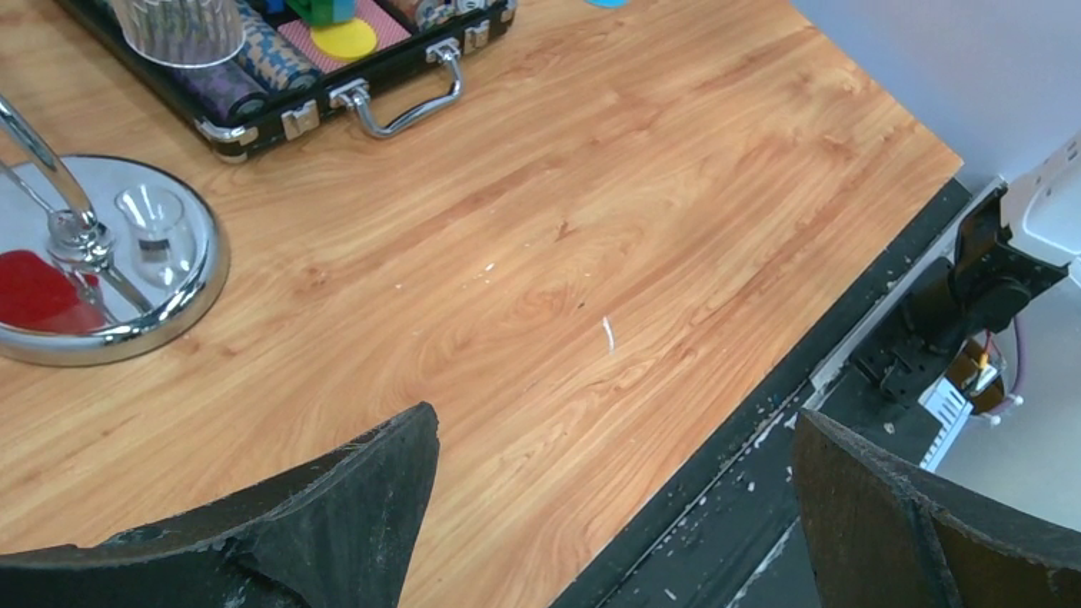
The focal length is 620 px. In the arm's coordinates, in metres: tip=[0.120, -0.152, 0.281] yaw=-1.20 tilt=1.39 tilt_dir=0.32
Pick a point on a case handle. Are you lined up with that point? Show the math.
Case handle: at (351, 96)
Where the gripper would land if lowered straight down: (481, 577)
Offset right in the image ≈ -0.141 m
Offset up in the image ≈ 0.337 m
Image right, in the arm's axes = (cos(yaw), sin(yaw)) = (cos(-1.20), sin(-1.20)) = (0.362, -0.932)
Image up, in the arm's axes = (-sin(yaw), cos(yaw)) = (0.932, 0.362)
Move = offset right × image right + offset up × image up = -0.141 × (0.362, -0.932) + 0.337 × (0.932, 0.362) = (0.263, 0.253) m
Target = tip + move = (0.120, -0.152) + (0.263, 0.253) = (0.383, 0.101) m
Distance to move = √(0.263² + 0.253²) = 0.365 m
Lined up (within 0.02 m)? 0.365 ≥ 0.02, so no
